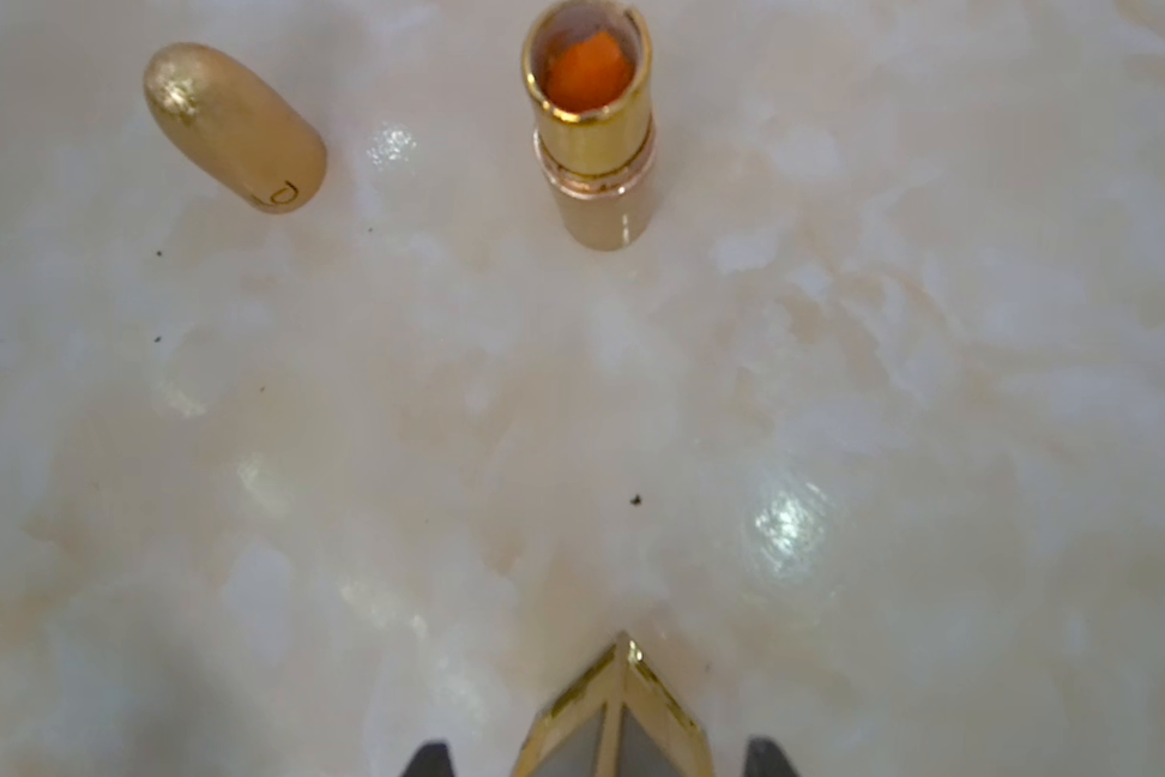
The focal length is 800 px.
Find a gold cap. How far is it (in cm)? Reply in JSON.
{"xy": [217, 108], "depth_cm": 13.0}
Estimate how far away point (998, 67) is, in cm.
15.6
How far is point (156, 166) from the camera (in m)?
0.165
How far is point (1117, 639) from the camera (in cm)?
14.1
